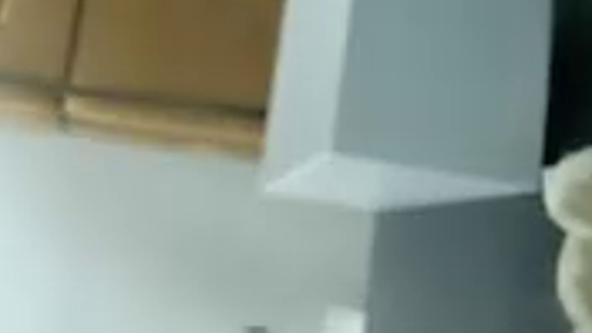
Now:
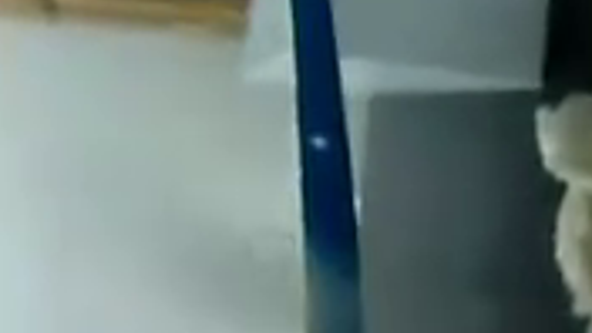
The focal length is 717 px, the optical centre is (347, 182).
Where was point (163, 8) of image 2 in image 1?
[174, 128]
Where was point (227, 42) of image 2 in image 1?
[237, 162]
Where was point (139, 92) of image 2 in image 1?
[148, 209]
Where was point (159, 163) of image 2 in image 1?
[166, 278]
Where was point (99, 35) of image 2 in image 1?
[110, 151]
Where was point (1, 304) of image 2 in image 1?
out of view
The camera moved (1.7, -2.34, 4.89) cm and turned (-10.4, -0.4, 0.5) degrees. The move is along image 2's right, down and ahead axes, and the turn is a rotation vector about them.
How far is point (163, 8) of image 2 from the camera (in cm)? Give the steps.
In image 1: (174, 128)
Lens distortion: too large to triangulate
Estimated depth ≈ 139.8 cm
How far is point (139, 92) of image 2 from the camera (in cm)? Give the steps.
In image 1: (148, 209)
Lens distortion: too large to triangulate
Estimated depth ≈ 153.2 cm
